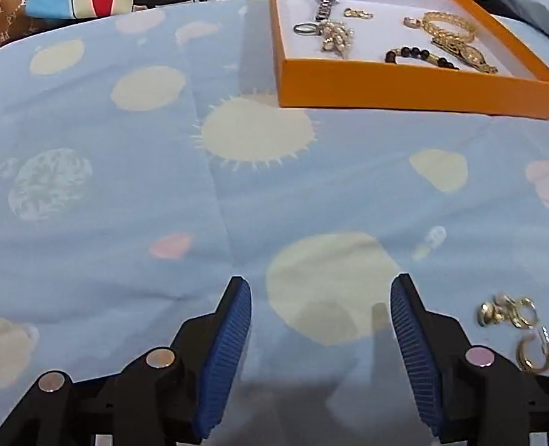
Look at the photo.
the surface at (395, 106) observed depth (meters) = 0.219
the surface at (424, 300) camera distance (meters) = 0.145
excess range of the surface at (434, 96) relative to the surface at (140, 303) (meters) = 0.068
